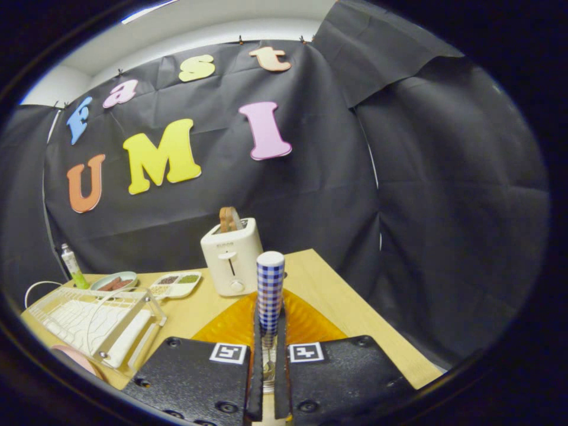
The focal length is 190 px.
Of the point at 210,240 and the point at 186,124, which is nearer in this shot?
the point at 210,240

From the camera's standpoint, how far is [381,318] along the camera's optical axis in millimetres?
233

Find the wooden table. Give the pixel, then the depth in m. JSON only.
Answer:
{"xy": [365, 323], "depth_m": 0.232}

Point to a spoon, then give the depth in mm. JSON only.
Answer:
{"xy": [270, 286], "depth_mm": 87}

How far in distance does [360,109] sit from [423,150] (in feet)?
1.24

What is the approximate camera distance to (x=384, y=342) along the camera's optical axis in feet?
0.57

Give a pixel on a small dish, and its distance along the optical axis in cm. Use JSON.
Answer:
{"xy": [116, 281], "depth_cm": 43.4}

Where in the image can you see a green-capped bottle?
(71, 266)

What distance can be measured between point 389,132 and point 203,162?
0.74 meters

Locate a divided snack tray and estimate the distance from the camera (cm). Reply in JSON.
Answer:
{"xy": [177, 284], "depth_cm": 44.5}

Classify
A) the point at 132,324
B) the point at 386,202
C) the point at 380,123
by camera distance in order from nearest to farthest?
the point at 132,324 → the point at 380,123 → the point at 386,202

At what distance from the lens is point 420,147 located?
0.48m

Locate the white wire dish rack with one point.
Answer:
[94,319]

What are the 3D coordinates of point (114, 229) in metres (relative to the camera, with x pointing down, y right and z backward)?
(0.077, -0.751, -0.591)

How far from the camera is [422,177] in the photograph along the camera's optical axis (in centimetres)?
51.4

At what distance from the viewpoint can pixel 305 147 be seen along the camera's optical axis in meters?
0.74

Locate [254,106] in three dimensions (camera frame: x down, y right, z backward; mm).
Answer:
(-522, -115, -687)

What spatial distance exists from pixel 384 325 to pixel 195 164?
31.47 inches

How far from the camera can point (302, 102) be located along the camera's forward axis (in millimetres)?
723

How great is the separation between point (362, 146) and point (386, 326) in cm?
78.4

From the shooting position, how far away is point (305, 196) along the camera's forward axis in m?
0.76

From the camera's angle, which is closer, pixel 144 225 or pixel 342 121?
pixel 144 225

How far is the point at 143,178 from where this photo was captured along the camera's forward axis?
0.62 metres
